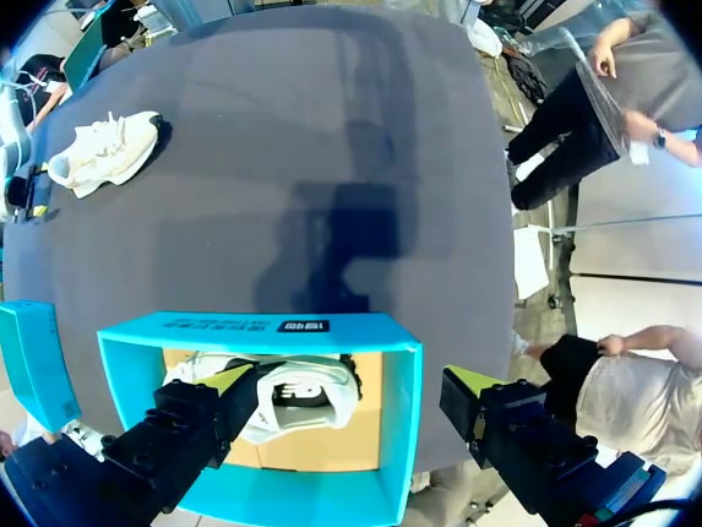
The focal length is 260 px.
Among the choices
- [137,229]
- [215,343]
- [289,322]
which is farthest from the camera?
[137,229]

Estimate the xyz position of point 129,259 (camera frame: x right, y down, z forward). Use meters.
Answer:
(-0.379, -0.011, 0.323)

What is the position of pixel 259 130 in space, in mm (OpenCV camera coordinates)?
(-141, -205, 344)

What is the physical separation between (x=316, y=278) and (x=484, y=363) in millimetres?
313

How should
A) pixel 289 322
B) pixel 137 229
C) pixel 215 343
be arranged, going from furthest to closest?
pixel 137 229, pixel 289 322, pixel 215 343

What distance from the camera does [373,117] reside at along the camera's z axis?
14.16 inches

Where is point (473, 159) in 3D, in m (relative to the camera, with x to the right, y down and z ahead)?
(0.204, -0.175, 0.375)

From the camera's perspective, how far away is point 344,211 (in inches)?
13.99

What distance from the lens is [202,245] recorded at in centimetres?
33.7

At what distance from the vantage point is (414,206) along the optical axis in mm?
365

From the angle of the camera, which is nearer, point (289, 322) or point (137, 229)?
point (289, 322)

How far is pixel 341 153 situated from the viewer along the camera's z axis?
35.5 centimetres

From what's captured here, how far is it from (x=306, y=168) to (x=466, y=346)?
36.6 cm

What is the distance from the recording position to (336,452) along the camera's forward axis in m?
0.347

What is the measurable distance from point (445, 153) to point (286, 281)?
0.314 m

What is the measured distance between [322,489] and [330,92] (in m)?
0.644

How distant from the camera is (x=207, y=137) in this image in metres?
0.336

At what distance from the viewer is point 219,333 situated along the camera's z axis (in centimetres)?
23.7

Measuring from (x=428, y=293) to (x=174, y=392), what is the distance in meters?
0.348

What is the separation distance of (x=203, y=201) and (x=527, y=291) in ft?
4.961

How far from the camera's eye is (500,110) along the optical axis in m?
1.203

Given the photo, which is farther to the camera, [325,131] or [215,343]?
[325,131]
